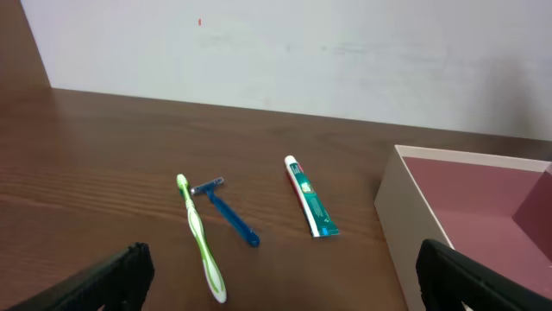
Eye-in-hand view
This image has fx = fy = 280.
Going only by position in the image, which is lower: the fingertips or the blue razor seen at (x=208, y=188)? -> The fingertips
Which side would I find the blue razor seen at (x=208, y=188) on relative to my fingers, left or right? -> Left
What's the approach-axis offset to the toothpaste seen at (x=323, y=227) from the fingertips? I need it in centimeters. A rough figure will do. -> 18 centimeters
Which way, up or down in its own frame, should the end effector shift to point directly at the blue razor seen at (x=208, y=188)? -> Down
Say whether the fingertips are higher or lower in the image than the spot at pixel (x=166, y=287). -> Higher
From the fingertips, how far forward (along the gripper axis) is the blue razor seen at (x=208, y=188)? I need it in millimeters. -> 244 millimeters
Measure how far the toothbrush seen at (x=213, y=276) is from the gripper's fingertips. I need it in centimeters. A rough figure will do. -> 19 centimeters
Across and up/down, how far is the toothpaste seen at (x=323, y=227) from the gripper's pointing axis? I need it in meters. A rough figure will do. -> Right by 0.05 meters, down by 0.14 meters
